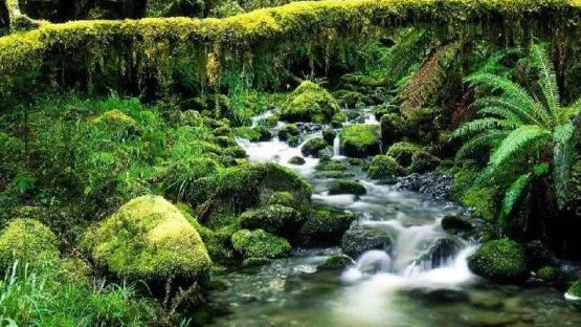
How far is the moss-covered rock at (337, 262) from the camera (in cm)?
609.0
